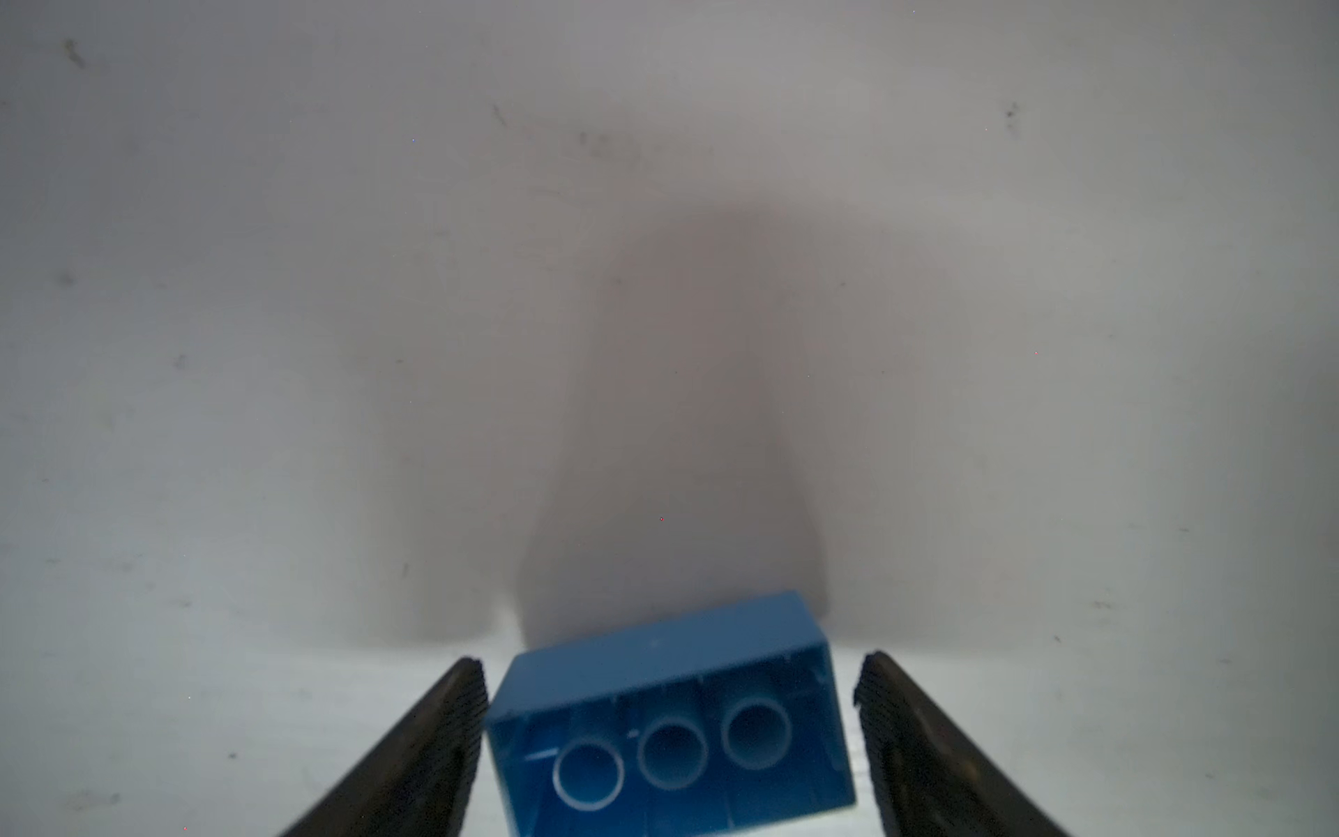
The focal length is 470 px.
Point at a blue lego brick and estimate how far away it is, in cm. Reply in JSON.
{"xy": [667, 727], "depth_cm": 8.8}
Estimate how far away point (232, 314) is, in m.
0.097
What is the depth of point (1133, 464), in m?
0.104
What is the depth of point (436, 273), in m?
0.098
